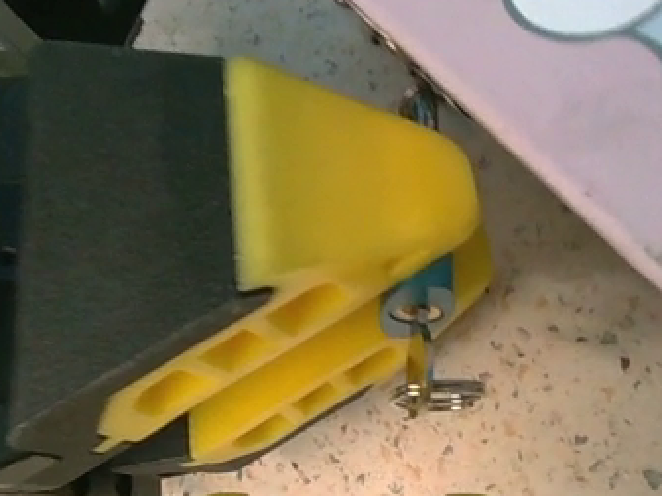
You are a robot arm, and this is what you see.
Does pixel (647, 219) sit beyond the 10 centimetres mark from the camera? Nope
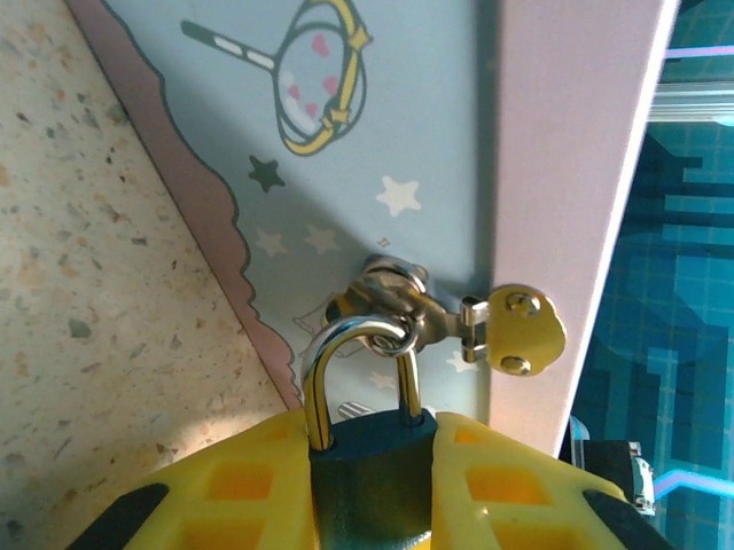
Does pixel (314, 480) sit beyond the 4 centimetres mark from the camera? Yep
